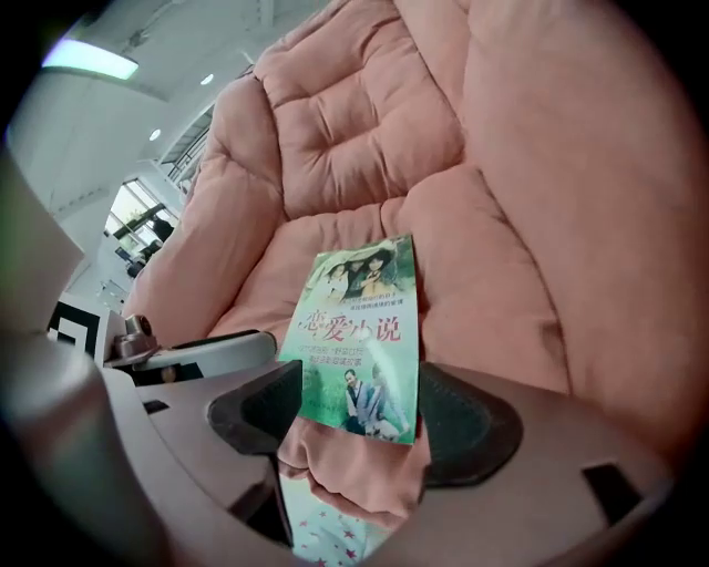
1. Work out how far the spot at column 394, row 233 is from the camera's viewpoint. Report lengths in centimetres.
22.3 centimetres
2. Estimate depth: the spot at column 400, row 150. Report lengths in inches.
8.3 inches
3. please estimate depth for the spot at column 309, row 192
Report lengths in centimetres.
29.0 centimetres
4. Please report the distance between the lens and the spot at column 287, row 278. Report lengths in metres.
0.246 metres
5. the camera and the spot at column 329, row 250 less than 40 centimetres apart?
yes
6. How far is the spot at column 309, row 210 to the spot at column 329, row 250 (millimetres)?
116 millimetres
